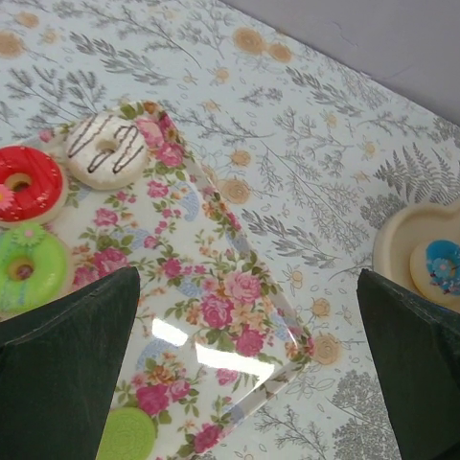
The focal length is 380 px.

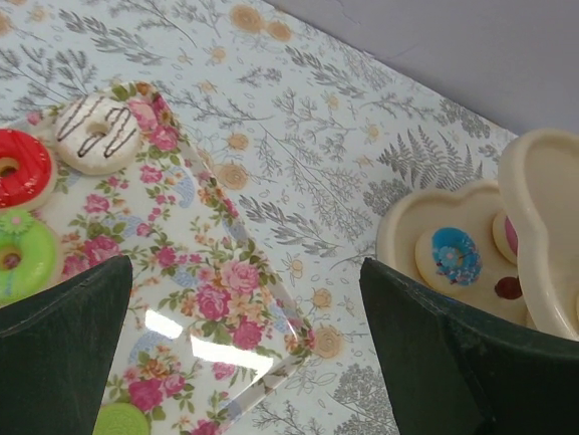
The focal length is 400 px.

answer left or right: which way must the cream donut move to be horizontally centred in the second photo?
right

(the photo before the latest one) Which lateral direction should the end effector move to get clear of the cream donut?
right

